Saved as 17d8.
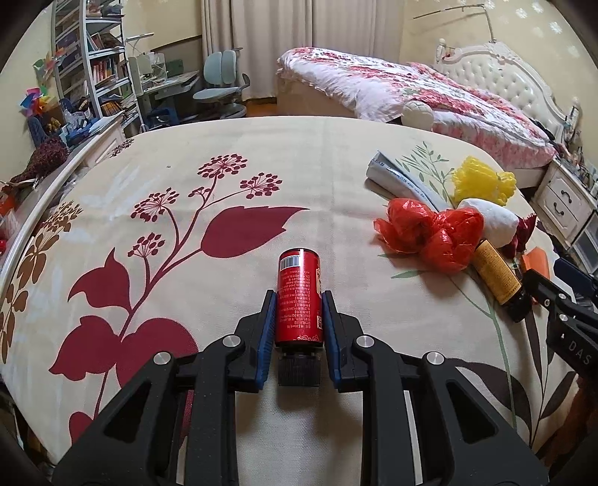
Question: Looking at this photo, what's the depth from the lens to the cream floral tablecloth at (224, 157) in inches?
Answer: ~9.9 inches.

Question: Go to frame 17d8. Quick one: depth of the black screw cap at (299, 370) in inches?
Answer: ~3.5 inches.

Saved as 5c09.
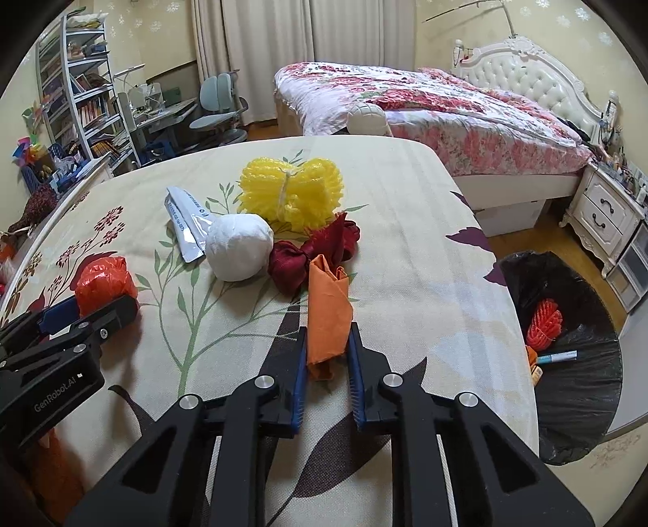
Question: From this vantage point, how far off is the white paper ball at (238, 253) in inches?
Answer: ~5.0 inches.

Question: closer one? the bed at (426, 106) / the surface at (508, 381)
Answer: The surface at (508, 381).

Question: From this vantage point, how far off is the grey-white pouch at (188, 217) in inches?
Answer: ~7.0 inches.

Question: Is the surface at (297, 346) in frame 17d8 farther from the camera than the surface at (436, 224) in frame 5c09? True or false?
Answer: False.

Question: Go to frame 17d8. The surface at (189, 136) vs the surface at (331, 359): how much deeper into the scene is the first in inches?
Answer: ~9.2 inches.

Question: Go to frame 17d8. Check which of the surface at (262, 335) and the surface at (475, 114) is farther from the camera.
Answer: The surface at (475, 114).

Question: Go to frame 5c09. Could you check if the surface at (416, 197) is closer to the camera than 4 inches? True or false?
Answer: False.

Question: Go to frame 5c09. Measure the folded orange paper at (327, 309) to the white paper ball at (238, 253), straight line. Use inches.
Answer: ~2.2 inches.

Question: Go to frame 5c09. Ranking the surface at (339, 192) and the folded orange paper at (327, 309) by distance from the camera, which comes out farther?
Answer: The surface at (339, 192).

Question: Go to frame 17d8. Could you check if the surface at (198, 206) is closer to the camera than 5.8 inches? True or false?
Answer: False.

